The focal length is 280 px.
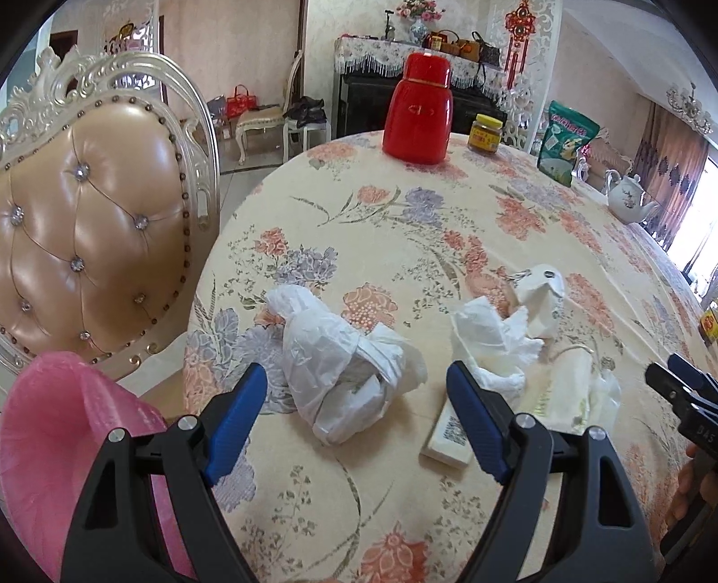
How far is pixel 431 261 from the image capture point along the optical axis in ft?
0.97

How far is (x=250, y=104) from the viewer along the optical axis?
2685 millimetres

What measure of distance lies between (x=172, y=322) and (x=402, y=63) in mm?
2367

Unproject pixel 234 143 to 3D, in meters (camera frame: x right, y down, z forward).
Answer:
(-1.500, -1.858, 2.779)

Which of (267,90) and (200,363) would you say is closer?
(200,363)

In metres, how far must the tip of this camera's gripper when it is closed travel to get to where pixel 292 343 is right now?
0.04

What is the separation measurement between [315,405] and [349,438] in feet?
0.13

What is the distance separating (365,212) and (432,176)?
0.20 meters

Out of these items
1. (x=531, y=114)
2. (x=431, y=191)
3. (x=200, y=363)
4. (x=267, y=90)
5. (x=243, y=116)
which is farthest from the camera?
(x=267, y=90)

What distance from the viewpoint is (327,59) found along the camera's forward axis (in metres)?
1.74

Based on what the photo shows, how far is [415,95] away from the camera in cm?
41.2

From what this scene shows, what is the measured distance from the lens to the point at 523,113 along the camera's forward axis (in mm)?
1757

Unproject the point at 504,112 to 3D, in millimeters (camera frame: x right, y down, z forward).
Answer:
(1400, -1743, 1935)

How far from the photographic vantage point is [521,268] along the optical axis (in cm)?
30.6

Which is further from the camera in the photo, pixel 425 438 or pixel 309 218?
pixel 309 218

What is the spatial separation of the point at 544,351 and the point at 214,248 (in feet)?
1.21

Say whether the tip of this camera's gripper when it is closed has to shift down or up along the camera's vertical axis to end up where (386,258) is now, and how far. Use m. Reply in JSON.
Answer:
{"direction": "up", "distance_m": 0.073}

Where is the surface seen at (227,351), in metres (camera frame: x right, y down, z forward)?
(-0.103, 0.045, 0.200)

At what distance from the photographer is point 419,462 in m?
0.16

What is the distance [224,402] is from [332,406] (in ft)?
0.23

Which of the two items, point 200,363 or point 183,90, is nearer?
point 200,363

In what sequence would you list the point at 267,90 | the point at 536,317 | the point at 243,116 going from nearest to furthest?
the point at 536,317 < the point at 243,116 < the point at 267,90

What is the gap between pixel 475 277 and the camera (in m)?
0.28

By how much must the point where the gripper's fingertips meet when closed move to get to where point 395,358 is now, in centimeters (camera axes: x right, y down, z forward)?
(2.1, 0.0, 1.8)

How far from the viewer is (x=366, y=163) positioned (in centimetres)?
47.3

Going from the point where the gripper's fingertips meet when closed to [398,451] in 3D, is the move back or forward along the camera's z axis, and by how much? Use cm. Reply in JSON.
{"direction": "forward", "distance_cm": 3.0}

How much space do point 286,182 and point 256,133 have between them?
275.3 cm
